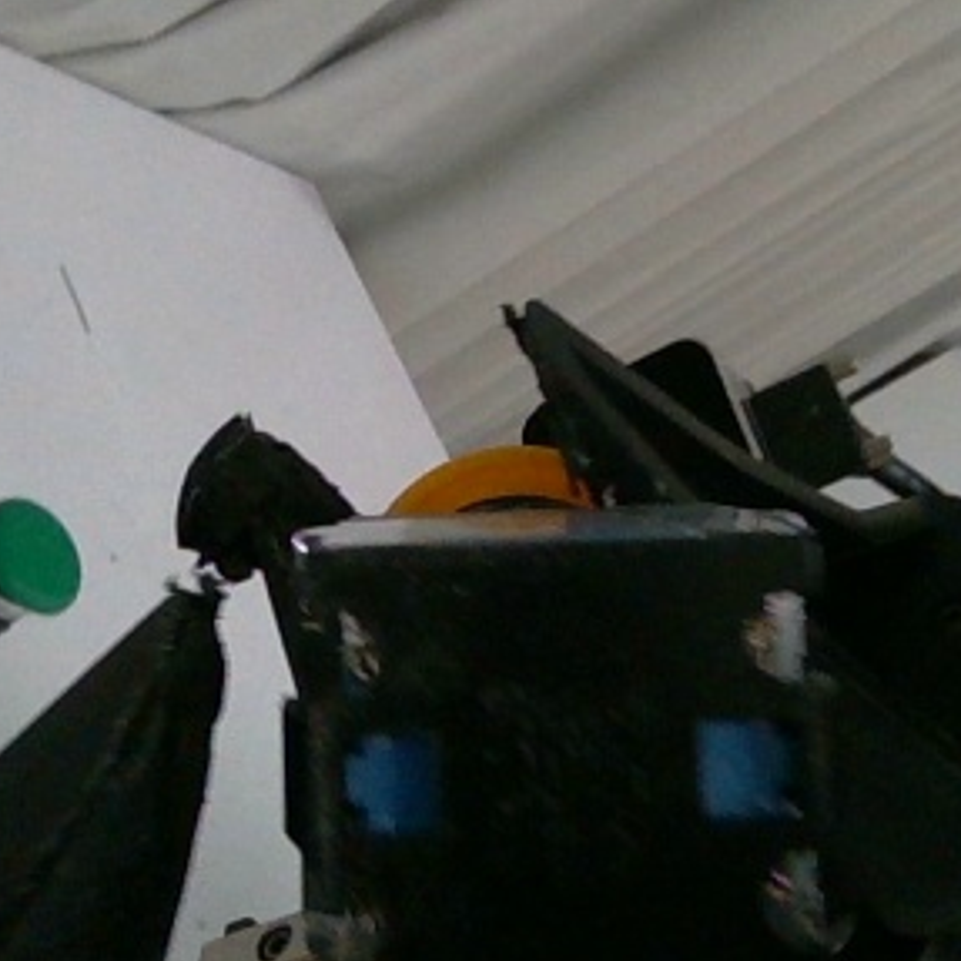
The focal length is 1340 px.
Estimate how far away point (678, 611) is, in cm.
8.7
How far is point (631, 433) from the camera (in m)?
0.172
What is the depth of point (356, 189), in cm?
106.4
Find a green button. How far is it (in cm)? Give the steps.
Pixel: (31, 564)
Edge pixels: (30, 500), (30, 607)
Apparent span = 607 - 500 = 107 px
Physical span: about 3.4 cm
Depth = focal length * physical span / apparent span = 1340 * 3.4 / 107 = 42.6 cm
